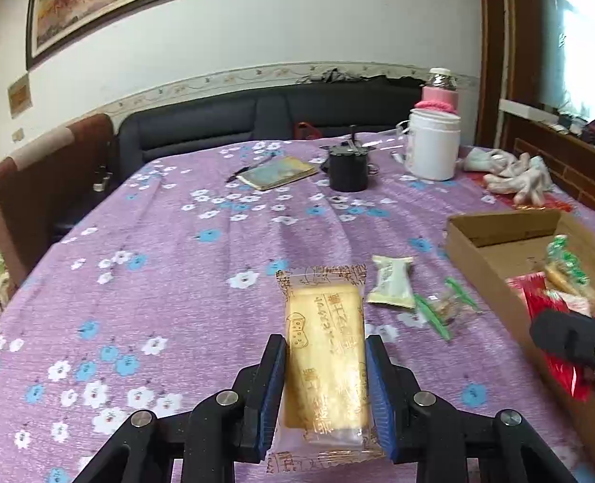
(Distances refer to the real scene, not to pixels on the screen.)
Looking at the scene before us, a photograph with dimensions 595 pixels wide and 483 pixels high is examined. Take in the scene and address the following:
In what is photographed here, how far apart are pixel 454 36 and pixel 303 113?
3.716 feet

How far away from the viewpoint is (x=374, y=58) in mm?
1399

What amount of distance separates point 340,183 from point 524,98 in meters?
1.378

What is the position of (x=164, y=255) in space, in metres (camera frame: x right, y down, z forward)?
(-0.142, 0.013, 0.288)

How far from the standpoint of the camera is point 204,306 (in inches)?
8.85

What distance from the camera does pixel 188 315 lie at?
0.711 feet

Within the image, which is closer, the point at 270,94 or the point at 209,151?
the point at 209,151

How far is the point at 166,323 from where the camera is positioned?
0.689ft

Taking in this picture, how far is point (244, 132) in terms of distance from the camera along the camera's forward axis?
4.491ft

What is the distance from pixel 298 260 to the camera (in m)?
0.259

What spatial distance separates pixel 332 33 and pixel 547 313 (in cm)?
173.0

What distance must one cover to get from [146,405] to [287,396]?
0.368ft

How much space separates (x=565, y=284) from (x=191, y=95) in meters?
1.793

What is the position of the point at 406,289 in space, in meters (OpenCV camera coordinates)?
(0.082, 0.036, 0.208)

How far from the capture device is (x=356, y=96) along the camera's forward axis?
4.398 feet

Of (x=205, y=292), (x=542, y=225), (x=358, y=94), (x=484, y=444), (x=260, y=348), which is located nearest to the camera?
(x=484, y=444)

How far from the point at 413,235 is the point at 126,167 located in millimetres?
1545

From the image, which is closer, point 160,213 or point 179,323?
point 179,323

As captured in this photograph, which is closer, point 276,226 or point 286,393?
point 286,393

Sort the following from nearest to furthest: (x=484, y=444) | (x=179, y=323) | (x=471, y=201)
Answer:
(x=484, y=444) → (x=179, y=323) → (x=471, y=201)

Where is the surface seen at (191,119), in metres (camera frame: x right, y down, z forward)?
(-0.551, -0.630, 1.339)

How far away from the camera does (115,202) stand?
1.436 feet

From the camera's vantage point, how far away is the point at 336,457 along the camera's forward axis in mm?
89
